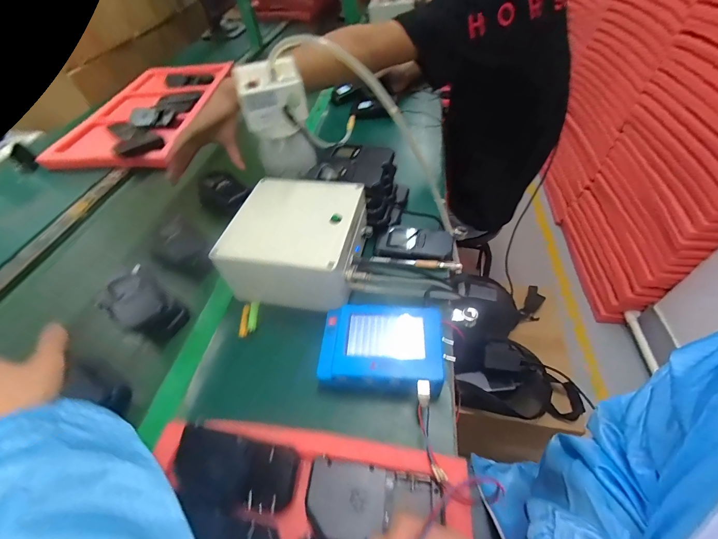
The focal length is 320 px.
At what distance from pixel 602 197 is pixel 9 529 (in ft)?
5.69

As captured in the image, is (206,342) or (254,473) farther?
(206,342)

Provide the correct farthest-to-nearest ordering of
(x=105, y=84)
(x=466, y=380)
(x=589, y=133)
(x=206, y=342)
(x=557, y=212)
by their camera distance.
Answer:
1. (x=557, y=212)
2. (x=589, y=133)
3. (x=105, y=84)
4. (x=466, y=380)
5. (x=206, y=342)

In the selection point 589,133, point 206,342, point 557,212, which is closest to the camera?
point 206,342

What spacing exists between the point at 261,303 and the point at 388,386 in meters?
0.20

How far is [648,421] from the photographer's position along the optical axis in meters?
0.28

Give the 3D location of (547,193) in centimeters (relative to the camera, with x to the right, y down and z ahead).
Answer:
(85.6, -34.4, 145.4)

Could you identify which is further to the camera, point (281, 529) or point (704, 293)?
point (704, 293)

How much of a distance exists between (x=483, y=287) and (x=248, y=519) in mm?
754

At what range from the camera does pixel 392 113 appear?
425 millimetres

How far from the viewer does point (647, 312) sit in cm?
108.4

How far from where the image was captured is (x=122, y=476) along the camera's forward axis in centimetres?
21.3

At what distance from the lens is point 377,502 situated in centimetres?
27.4

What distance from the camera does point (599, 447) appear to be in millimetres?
317

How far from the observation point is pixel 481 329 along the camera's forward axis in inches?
28.93

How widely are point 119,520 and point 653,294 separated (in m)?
1.38

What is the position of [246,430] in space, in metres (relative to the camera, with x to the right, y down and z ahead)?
(-0.113, 0.162, 0.323)

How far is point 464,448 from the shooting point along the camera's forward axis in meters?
0.84

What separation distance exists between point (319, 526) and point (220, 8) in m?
1.60

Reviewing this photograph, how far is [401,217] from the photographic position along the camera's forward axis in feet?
1.68

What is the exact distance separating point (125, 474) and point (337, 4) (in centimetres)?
178.1

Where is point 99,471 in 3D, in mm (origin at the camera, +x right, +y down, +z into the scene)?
(-169, 131, 209)

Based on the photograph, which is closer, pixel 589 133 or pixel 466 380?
pixel 466 380
